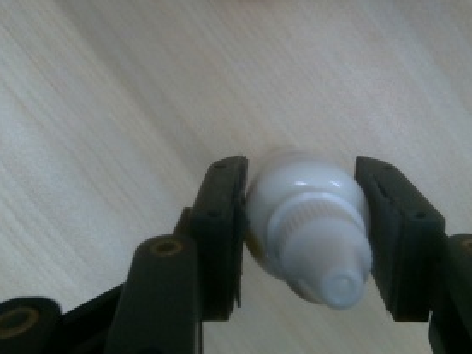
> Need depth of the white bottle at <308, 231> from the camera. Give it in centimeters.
I'd estimate 7.4 cm.
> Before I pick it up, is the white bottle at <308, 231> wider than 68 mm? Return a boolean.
False
